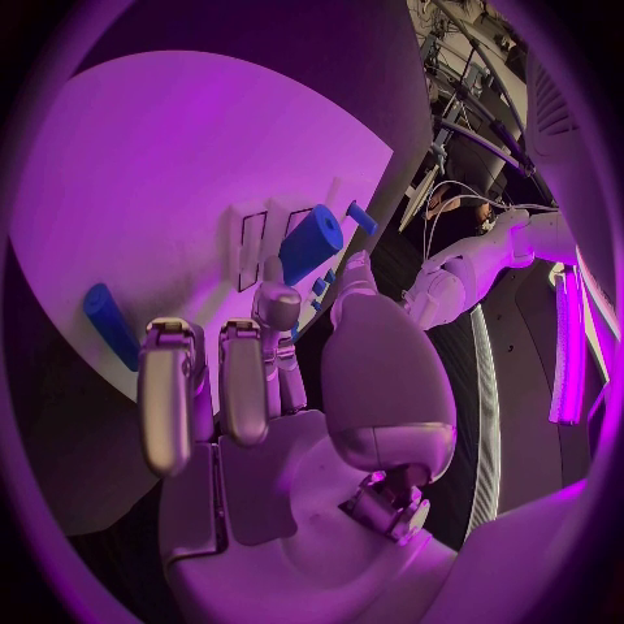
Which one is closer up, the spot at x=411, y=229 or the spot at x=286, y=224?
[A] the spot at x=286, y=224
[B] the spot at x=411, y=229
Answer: [A] the spot at x=286, y=224
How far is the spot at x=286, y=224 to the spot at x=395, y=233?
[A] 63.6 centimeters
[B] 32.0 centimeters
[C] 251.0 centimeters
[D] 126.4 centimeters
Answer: [C] 251.0 centimeters
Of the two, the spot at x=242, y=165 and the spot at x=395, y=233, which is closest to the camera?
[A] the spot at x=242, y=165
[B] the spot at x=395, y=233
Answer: [A] the spot at x=242, y=165
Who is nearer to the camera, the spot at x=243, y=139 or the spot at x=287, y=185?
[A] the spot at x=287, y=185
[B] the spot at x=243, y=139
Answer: [B] the spot at x=243, y=139
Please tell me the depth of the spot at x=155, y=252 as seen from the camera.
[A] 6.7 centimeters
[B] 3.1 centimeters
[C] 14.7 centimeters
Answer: [A] 6.7 centimeters
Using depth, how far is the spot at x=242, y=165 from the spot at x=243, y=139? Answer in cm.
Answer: 1.2 centimeters.
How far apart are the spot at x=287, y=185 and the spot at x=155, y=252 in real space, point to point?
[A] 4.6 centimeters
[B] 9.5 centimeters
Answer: [B] 9.5 centimeters
